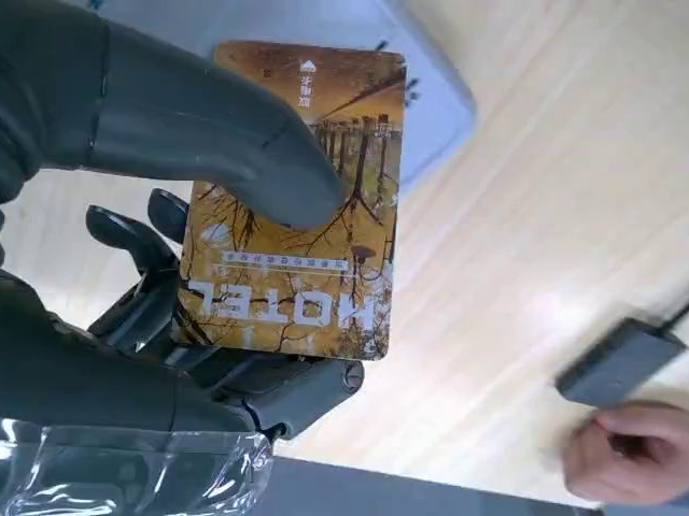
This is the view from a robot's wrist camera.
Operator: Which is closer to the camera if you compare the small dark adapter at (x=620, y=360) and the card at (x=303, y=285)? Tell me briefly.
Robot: Should be the card.
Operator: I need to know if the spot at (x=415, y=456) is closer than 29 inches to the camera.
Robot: Yes.
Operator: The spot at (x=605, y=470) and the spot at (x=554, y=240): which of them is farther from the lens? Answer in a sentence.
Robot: I'd go with the spot at (x=605, y=470).
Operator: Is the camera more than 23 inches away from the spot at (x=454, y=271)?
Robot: No.
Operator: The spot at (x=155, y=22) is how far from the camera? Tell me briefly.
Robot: About 5.1 inches from the camera.
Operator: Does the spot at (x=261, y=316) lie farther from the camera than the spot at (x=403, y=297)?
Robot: No.
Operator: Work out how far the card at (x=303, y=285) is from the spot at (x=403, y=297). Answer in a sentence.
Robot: I'd say 5.1 inches.
